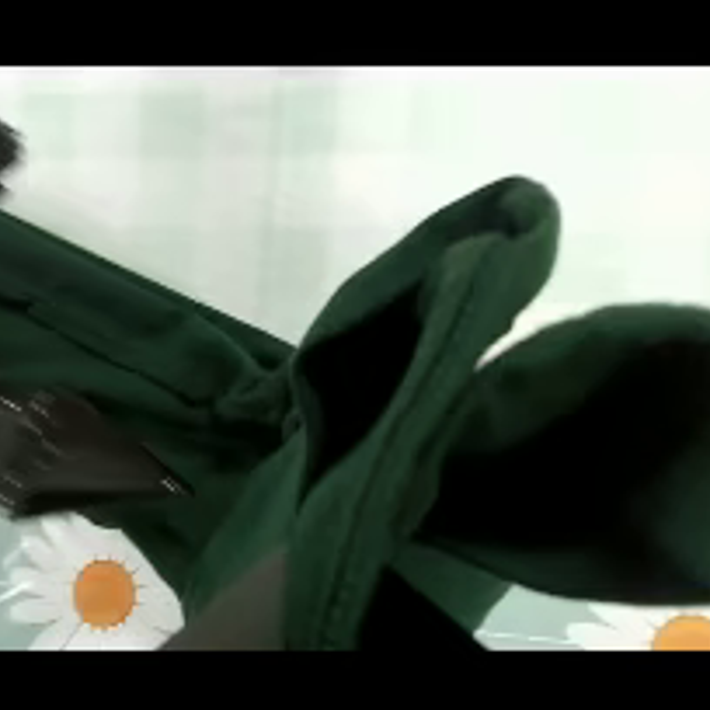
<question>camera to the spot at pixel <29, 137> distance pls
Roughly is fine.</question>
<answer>48 centimetres</answer>
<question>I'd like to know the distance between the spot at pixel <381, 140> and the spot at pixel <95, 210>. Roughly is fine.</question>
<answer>17 centimetres</answer>
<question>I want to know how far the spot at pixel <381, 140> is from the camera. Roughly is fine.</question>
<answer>45 centimetres</answer>
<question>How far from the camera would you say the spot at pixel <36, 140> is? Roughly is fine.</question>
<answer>48 centimetres</answer>
